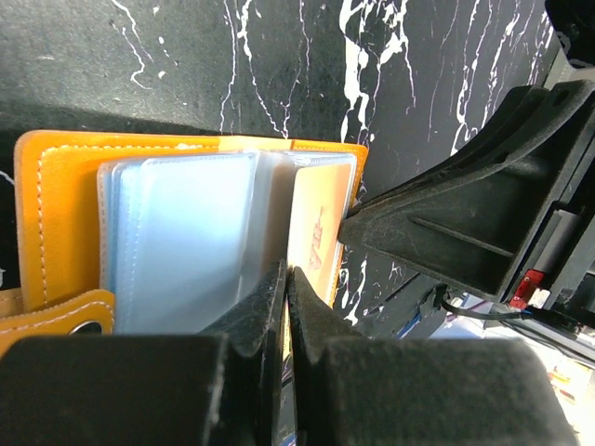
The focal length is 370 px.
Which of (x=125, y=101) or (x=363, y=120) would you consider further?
(x=363, y=120)

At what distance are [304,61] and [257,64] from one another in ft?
0.08

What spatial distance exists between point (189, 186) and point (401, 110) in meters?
0.15

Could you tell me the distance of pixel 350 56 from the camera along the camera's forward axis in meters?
0.16

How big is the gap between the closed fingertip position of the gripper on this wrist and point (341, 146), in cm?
7.1

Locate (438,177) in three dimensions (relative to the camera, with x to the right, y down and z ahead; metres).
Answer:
(0.075, -0.024, 0.184)

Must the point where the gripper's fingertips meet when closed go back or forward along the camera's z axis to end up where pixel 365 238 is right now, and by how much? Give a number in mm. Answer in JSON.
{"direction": "forward", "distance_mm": 30}

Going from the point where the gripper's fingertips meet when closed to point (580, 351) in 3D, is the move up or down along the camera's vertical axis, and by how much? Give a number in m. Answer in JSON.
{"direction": "down", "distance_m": 0.195}

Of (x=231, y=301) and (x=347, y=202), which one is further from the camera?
(x=347, y=202)

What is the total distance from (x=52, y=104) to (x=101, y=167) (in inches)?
0.98

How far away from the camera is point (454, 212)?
170 millimetres

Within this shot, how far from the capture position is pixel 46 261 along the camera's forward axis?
8.4cm

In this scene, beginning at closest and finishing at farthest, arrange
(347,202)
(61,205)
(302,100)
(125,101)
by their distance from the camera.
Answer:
(61,205) → (125,101) → (302,100) → (347,202)

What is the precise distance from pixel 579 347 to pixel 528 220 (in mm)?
624

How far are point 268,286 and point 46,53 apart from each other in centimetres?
8.5

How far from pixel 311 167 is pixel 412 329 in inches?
11.83

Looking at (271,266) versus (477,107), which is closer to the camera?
(271,266)

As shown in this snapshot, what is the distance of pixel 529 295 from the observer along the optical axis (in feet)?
0.53

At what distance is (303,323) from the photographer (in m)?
0.09

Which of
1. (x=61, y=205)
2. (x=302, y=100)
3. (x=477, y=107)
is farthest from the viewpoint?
(x=477, y=107)

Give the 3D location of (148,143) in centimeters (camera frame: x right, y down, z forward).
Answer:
(-3.9, -2.3, 10.0)

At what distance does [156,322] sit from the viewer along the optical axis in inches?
4.17

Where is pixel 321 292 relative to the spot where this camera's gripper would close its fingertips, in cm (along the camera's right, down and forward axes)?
(1.7, 1.5, 3.9)

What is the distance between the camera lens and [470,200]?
0.550 feet

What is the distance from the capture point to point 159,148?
0.10 meters

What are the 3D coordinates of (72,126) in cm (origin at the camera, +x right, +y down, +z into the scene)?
(-5.8, -2.6, 9.6)

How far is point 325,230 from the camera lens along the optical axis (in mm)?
170
